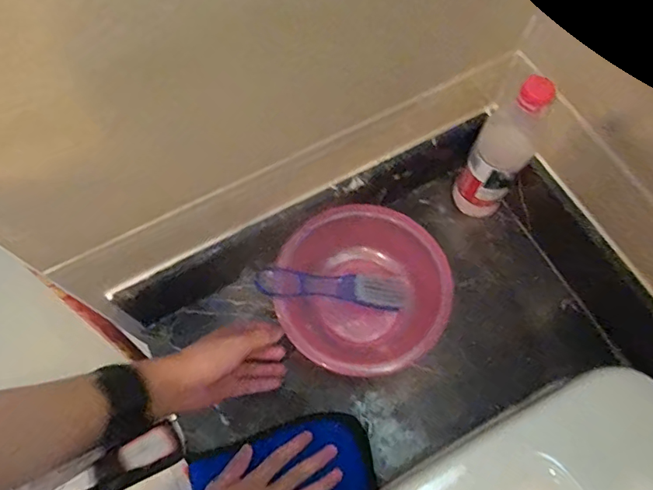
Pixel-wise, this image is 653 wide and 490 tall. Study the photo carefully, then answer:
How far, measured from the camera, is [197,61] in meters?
0.347

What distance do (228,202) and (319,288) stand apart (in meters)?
0.149

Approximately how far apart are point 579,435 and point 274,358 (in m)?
0.321

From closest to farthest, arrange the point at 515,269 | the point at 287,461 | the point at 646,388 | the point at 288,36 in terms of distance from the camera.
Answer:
the point at 288,36 → the point at 646,388 → the point at 287,461 → the point at 515,269

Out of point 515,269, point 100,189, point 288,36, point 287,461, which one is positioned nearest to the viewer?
point 288,36

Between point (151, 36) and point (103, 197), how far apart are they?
0.540 feet

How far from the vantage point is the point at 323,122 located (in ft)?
1.592

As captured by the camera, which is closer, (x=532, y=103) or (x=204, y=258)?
(x=532, y=103)

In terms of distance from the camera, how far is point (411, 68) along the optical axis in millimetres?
490

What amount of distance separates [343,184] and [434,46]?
0.184 metres

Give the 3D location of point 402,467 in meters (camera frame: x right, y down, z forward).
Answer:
(0.083, 0.244, 0.560)

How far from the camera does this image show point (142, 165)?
408mm

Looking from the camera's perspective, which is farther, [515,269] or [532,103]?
[515,269]

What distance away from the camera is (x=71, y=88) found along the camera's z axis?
31.8 centimetres

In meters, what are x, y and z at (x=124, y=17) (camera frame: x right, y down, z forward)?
(-0.118, -0.133, 0.297)

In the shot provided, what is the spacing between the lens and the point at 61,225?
430 mm

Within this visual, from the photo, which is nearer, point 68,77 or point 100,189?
point 68,77

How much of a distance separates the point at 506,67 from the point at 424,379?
1.209 feet

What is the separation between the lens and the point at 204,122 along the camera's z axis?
1.314ft

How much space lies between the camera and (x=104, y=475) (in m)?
0.380

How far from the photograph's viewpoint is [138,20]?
303mm

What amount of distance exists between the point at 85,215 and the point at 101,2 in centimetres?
20.3

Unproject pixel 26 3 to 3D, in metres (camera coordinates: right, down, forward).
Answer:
(-0.156, -0.126, 0.265)
